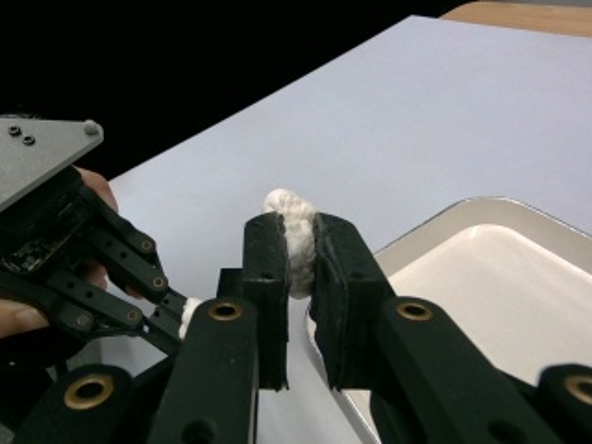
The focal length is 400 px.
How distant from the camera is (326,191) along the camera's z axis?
343 millimetres

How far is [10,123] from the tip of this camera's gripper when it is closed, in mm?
131

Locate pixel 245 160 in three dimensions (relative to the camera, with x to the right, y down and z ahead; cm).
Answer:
(-5.5, -6.6, 42.3)

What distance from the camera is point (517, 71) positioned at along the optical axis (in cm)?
38.7

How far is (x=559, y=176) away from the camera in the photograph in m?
0.279

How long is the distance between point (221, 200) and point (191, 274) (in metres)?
0.090

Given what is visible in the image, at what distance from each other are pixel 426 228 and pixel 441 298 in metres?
0.046

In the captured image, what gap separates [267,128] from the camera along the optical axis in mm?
462

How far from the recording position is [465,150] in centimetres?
32.6

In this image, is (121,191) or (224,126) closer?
(121,191)

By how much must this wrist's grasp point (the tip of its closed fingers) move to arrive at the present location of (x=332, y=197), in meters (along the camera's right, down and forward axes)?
(0.030, -0.027, 0.223)

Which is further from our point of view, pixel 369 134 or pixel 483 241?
pixel 369 134

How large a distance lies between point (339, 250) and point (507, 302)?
17.3 cm

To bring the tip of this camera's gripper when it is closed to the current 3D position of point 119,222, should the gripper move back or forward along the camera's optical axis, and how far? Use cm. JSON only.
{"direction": "forward", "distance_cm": 9.6}

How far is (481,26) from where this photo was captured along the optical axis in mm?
480

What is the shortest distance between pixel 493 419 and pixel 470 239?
9.02 inches

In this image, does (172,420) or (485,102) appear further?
(485,102)

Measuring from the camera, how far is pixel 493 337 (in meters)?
0.211

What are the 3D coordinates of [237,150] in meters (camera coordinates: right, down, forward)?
(-0.066, -0.079, 0.445)

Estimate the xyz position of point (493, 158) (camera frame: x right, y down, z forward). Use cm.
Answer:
(14.5, -4.8, 31.1)

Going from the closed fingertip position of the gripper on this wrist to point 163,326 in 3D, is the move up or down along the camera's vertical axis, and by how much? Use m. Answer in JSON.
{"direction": "down", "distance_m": 0.044}

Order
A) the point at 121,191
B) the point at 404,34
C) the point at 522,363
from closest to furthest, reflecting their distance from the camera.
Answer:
the point at 522,363
the point at 121,191
the point at 404,34

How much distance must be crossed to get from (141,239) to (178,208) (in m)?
0.189

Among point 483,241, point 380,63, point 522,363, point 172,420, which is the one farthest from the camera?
point 380,63

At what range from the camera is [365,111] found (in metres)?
0.420

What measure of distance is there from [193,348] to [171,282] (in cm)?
27.3

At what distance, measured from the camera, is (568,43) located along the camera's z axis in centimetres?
39.4
